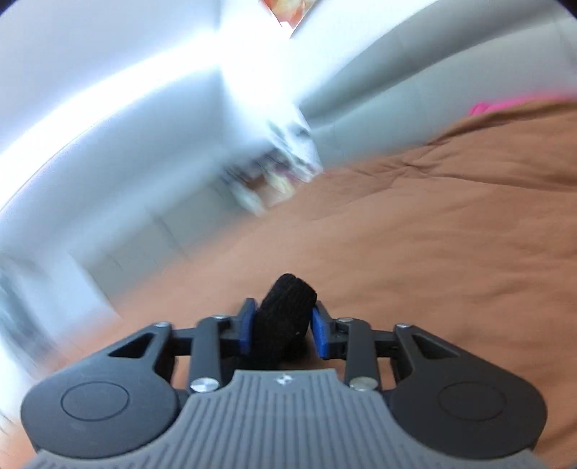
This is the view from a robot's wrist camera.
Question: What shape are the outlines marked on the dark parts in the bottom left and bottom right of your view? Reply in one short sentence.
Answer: The outlines are round.

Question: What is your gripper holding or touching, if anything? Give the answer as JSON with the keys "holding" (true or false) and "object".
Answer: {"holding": true, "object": "black item with blue edges"}

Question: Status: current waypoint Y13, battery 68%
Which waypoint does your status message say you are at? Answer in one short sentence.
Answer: I am at waypoint Y13.

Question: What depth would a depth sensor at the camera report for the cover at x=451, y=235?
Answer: Roughly 0.281 metres.

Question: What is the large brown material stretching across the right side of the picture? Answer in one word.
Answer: Fabric

